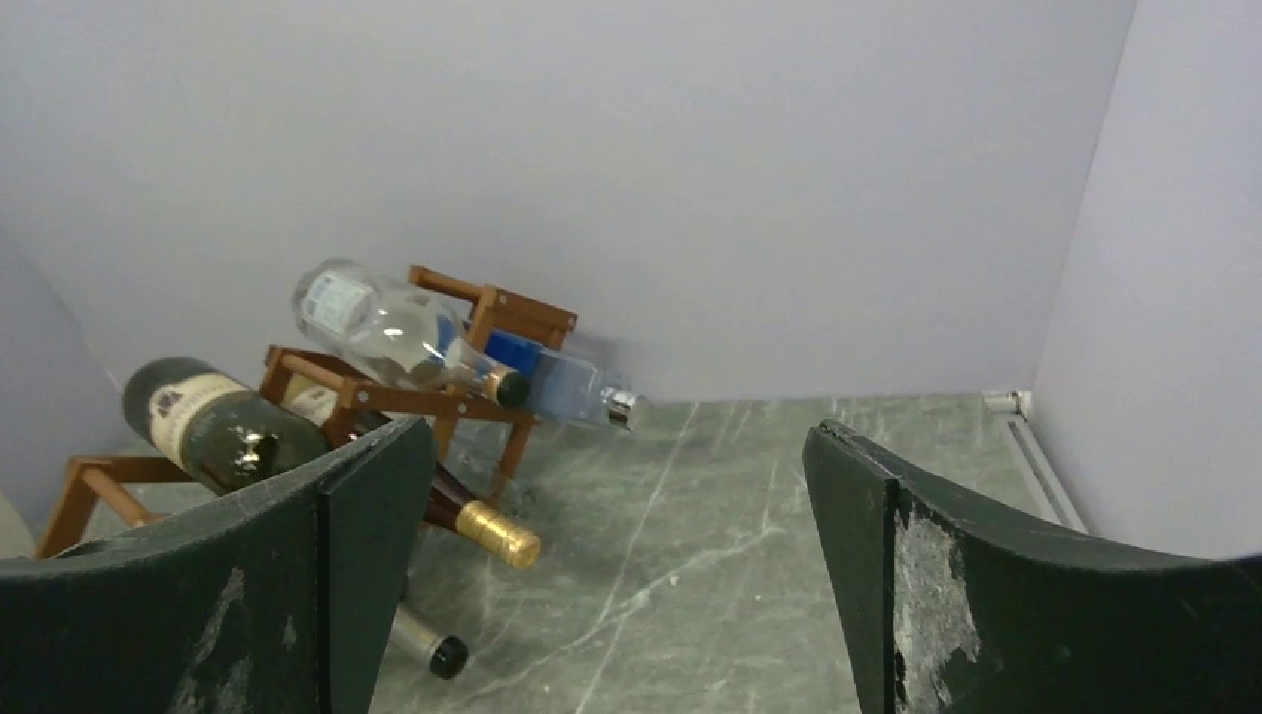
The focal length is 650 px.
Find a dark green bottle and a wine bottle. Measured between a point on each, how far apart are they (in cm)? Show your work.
Dark green bottle: at (229, 438), depth ~ 43.2 cm
Wine bottle: at (365, 313), depth ~ 54.1 cm
Gap across the image ~ 10.2 cm
Depth gap = 54.1 - 43.2 = 10.9 cm
Total distance = sqrt(gap across the image**2 + depth gap**2) = sqrt(10.2**2 + 10.9**2) = 14.9 cm
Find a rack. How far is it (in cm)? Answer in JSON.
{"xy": [506, 311], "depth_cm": 60.0}
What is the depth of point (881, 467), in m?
0.106
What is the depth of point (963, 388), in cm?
74.2
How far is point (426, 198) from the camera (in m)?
0.690
